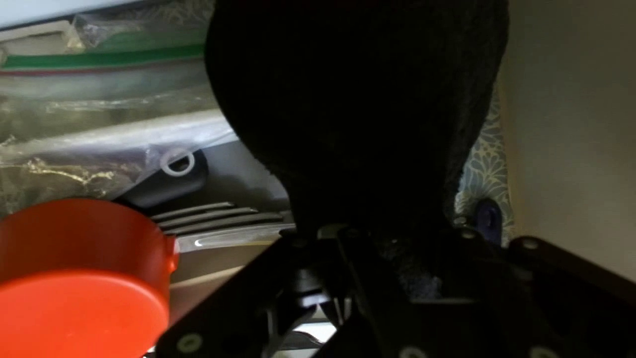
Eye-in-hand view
Give a pixel on the red container, and its distance along the optical axis in inches. Answer: column 84, row 298, 6.2 inches
Is the point at column 11, row 94 or is the point at column 190, row 318 the farther one from the camera? Tell me briefly. Answer: Farther: the point at column 11, row 94
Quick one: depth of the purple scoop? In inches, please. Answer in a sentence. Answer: This image doesn't seem to have a purple scoop in it.
